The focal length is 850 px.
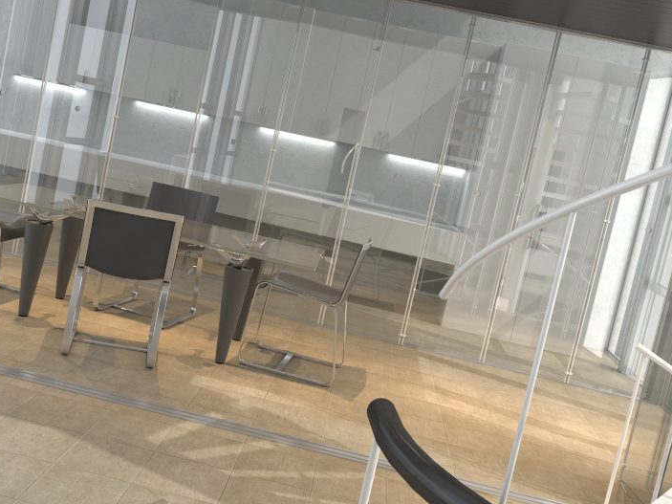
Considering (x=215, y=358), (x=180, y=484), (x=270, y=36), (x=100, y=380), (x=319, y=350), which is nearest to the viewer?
(x=180, y=484)

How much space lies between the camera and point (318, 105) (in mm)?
6742

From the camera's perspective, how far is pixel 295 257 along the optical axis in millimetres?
5342

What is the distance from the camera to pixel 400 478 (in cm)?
415

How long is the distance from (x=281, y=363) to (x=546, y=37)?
327cm

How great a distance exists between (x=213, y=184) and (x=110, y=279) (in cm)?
117

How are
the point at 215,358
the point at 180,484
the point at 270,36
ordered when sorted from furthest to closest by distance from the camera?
the point at 270,36, the point at 215,358, the point at 180,484

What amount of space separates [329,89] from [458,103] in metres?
1.02

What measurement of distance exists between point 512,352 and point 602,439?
1416 millimetres

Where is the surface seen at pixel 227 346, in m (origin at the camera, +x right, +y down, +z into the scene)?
(-0.68, 0.59, 5.29)

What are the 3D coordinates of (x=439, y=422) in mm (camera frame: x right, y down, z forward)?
(612, 1014, 5167)

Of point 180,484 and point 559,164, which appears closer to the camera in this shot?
point 180,484

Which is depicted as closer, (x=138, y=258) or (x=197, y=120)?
(x=138, y=258)

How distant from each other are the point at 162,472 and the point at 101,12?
174 inches

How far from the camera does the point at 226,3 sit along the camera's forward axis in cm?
670

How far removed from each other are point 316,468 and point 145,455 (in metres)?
0.82

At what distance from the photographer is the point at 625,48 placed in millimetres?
6564

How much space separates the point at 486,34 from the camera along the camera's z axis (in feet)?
21.6

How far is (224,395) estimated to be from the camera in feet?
15.6

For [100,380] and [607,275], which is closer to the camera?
[100,380]

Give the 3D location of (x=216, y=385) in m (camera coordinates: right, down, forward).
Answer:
(-0.69, 0.77, 4.88)

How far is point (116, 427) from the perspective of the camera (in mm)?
3942

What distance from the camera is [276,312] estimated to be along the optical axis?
22.9 feet
